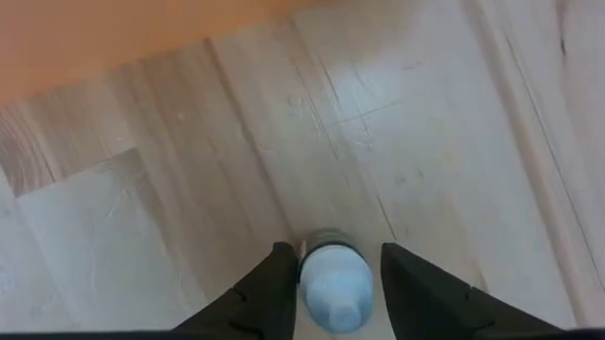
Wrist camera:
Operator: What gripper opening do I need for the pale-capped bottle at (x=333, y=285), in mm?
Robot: around 19 millimetres
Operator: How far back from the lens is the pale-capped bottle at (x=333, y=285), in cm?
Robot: around 8.5 centimetres
